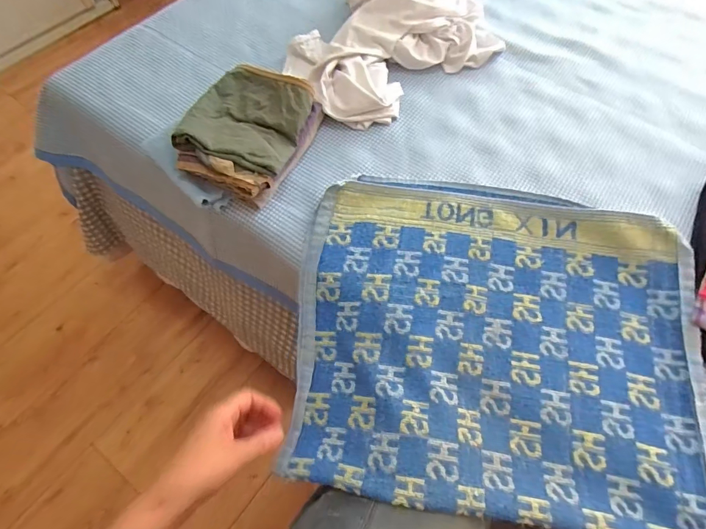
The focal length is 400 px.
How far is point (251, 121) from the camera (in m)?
0.464
